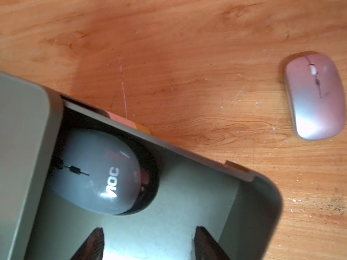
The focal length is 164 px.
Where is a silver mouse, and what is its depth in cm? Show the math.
Pixel: (315, 95)
Edges: (308, 54), (324, 139)
Apparent span = √((324 - 308)² + (139 - 54)²) = 86 px
True span ≈ 11.1 cm
Depth = focal length · true span / apparent span = 164 · 11.1 / 86 = 21.2 cm
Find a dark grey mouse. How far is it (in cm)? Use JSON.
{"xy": [98, 172], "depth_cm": 11.9}
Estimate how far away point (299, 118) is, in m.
0.226
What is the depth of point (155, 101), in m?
0.301
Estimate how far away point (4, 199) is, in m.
0.102
